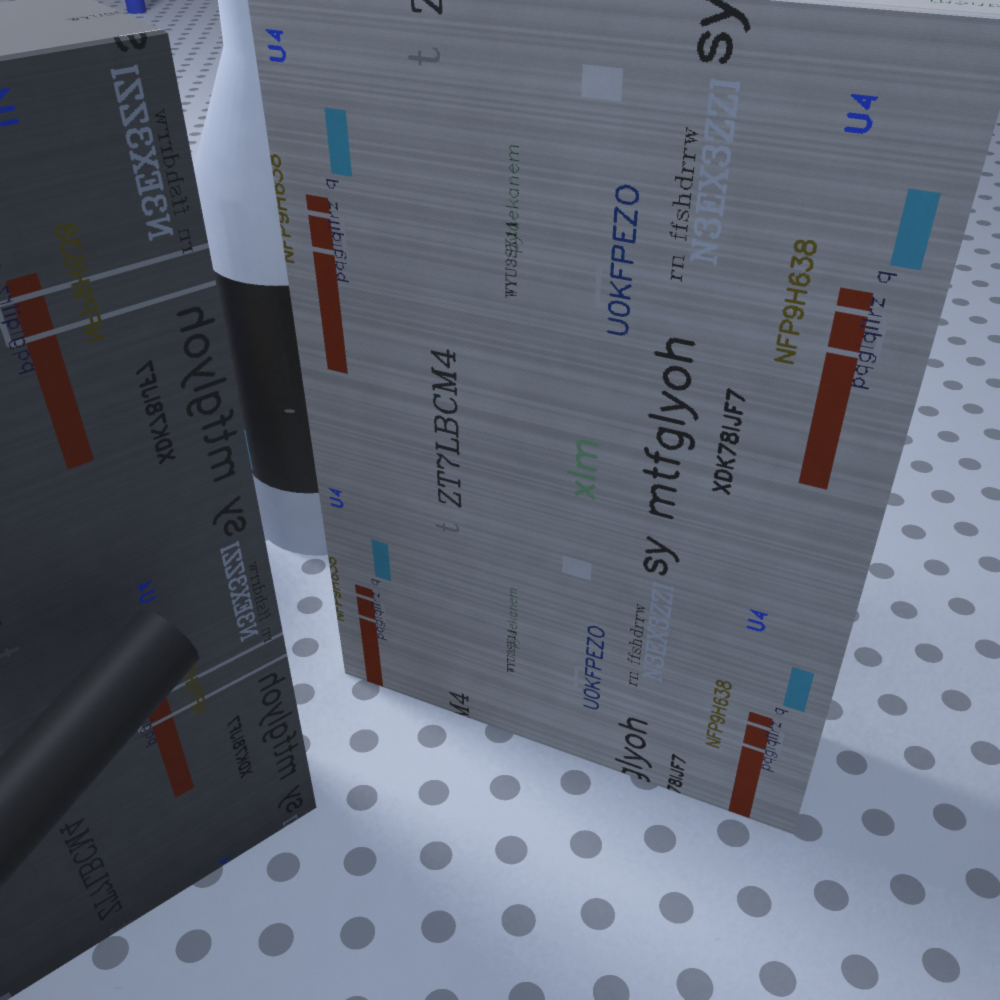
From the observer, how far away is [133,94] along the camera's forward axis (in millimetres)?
226

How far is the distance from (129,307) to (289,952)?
0.750ft

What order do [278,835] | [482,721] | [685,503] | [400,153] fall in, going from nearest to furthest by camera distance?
[400,153], [685,503], [278,835], [482,721]

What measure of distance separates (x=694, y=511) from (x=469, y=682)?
14.3cm

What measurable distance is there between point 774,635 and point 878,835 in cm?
11.2

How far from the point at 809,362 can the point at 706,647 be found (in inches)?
4.60

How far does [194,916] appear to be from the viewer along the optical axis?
36.1cm

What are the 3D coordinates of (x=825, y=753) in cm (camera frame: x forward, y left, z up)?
(41.6, -13.4, -10.5)

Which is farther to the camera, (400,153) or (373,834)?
(373,834)

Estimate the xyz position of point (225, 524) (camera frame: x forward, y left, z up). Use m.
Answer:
(0.300, 0.082, -0.007)

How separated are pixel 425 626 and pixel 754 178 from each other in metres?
0.225

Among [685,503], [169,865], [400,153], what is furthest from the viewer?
[169,865]

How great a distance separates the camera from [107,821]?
0.327 m

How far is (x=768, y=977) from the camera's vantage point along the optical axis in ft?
1.121

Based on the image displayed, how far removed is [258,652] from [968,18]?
0.869ft

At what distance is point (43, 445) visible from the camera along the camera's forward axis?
0.826ft

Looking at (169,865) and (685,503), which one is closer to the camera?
(685,503)

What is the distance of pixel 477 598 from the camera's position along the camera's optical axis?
386 mm

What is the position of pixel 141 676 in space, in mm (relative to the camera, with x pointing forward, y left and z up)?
(266, 94, -46)

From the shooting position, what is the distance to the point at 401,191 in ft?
0.981

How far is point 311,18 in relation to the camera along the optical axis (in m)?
0.280

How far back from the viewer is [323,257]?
1.067 ft

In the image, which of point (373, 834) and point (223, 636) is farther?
point (373, 834)
